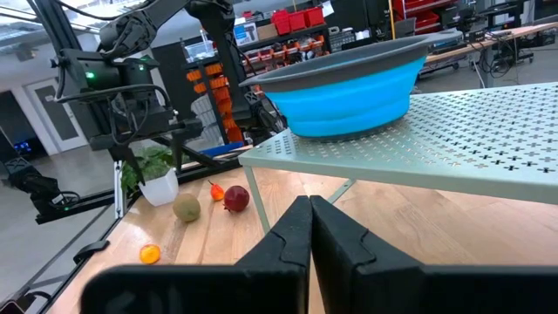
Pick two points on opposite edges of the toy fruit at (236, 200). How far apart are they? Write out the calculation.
True span ~ 4.7 cm
Edge pixels: (236, 186), (236, 211)
Apparent span = 211 - 186 = 25 px
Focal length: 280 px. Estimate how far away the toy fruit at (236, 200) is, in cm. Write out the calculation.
Depth = focal length * true span / apparent span = 280 * 4.7 / 25 = 52.6 cm
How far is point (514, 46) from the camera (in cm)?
287.3
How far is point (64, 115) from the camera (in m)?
4.63
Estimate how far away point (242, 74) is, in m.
0.70
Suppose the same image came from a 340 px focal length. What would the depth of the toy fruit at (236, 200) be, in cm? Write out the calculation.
Depth = focal length * true span / apparent span = 340 * 4.7 / 25 = 63.9 cm
